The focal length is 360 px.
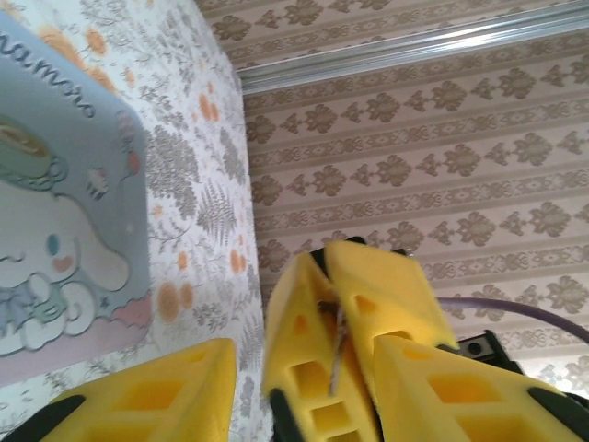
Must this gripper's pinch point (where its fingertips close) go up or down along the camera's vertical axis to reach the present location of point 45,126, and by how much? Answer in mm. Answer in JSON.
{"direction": "up", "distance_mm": 71}

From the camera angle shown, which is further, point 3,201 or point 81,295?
point 81,295

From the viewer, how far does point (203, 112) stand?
0.524 m

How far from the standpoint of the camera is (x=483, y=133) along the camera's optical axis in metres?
0.719

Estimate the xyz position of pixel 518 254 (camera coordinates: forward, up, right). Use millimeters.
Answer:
(672, -62, 418)

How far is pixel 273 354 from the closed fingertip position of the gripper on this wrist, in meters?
0.009

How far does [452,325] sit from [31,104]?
2.324 feet

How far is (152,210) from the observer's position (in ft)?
1.144

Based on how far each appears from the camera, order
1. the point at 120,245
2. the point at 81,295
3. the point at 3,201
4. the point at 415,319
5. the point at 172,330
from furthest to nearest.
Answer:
the point at 172,330 > the point at 120,245 > the point at 81,295 > the point at 3,201 > the point at 415,319

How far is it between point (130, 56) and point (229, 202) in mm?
275

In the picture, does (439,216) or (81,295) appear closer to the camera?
(81,295)

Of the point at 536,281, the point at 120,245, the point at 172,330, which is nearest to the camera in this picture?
the point at 120,245

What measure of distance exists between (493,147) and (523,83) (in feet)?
0.493

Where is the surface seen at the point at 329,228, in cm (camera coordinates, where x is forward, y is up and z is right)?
(73.9, -1.5, 6.4)

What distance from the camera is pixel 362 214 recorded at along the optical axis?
2.404 ft

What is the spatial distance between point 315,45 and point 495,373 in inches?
30.82

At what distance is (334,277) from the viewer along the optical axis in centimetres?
9.2

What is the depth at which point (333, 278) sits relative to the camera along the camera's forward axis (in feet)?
0.303

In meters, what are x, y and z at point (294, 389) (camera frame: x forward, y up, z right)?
(0.097, -0.046, -0.001)

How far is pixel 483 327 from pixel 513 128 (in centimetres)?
39.6

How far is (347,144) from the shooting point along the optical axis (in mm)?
762

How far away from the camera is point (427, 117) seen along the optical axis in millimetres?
743

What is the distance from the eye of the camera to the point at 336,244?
0.101m

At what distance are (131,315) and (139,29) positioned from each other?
327 millimetres

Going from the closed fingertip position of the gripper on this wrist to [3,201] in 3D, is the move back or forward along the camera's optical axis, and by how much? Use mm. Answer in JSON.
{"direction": "forward", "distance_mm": 24}

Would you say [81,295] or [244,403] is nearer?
[81,295]

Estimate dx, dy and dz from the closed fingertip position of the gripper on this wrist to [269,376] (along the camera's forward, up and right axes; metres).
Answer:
(0.004, -0.008, -0.010)
